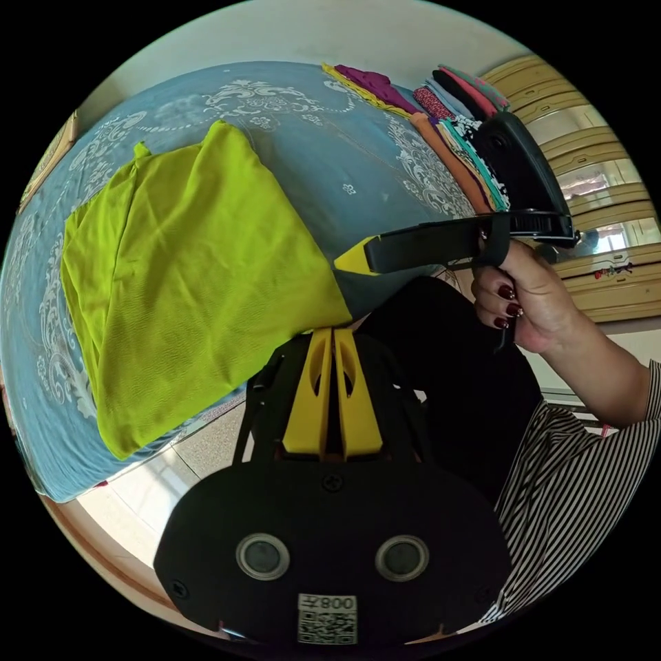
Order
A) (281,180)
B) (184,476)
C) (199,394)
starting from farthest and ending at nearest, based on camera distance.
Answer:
(184,476) > (281,180) > (199,394)

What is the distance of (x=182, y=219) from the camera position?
23.5 centimetres

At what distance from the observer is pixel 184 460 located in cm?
92.8

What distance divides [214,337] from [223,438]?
1.193 meters

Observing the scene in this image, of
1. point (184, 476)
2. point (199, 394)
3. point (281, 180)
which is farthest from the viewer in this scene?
point (184, 476)

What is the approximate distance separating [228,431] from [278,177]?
1.363m

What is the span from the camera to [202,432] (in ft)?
3.308

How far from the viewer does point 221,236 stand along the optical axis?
0.267 m

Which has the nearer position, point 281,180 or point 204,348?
point 204,348

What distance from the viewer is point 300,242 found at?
29.6 cm

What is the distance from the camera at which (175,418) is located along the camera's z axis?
0.718ft

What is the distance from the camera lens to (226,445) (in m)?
1.054

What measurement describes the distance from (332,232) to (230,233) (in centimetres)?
21.2

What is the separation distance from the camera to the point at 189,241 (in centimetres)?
24.5

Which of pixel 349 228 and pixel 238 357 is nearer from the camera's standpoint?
pixel 238 357

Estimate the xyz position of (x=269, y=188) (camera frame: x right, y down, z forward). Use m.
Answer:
(-0.114, -0.268, 0.284)

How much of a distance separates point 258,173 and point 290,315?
0.297 m

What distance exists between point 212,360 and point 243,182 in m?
0.330

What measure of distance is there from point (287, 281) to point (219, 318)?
118 mm

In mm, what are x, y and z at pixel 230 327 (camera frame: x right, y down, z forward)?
(-149, -10, 261)

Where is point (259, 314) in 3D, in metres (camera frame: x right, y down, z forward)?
(-0.107, -0.030, 0.277)

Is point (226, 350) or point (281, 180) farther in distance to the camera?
point (281, 180)

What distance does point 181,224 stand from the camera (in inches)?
9.23
